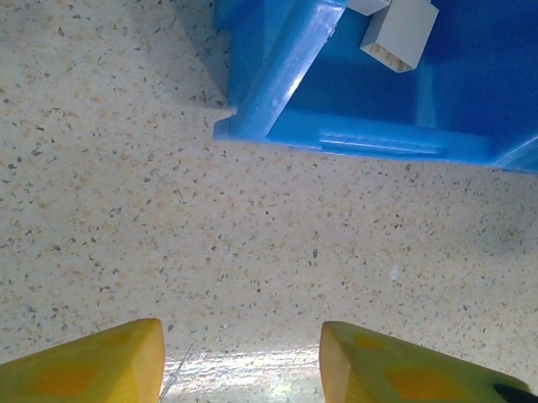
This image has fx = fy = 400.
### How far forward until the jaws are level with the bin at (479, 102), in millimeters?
142 millimeters

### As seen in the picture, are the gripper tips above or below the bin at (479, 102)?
Below

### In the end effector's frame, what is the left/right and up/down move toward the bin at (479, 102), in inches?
Right 4.9 inches; up 0.9 inches

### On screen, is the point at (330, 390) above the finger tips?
No

